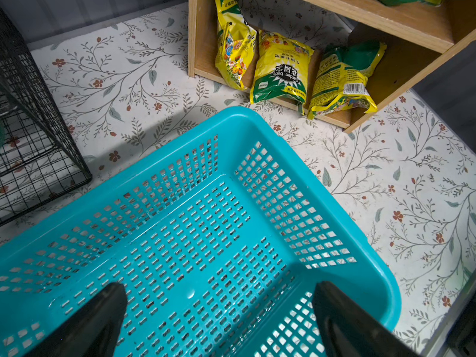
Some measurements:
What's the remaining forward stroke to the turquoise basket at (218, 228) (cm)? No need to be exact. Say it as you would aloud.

seventeen centimetres

